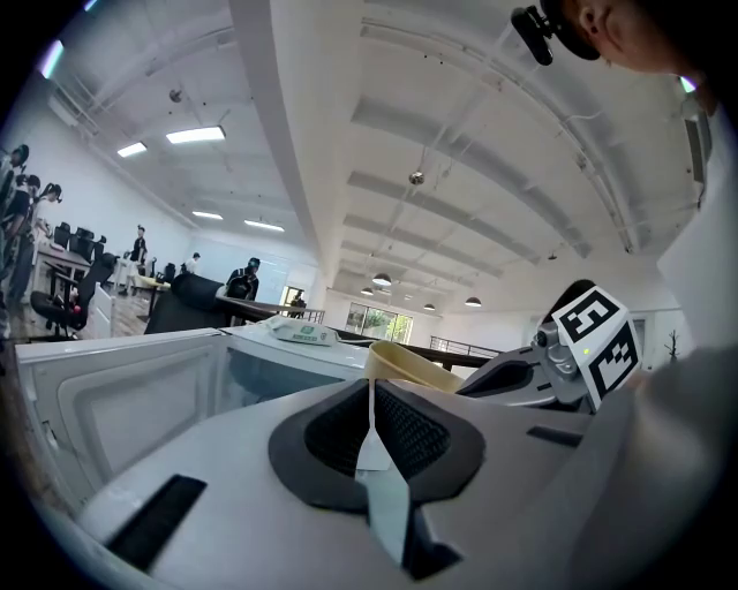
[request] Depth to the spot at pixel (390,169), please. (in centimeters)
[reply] Looks like 290.5 cm.
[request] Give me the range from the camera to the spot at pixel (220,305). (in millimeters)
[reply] Roughly 740 mm from the viewpoint.
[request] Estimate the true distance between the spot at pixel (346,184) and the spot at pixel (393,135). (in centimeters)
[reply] That's roughly 150.2 cm.
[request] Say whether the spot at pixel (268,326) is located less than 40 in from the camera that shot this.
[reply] yes
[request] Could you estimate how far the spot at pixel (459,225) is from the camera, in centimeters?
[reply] It's 383.6 cm away.
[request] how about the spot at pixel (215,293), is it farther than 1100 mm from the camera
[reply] no
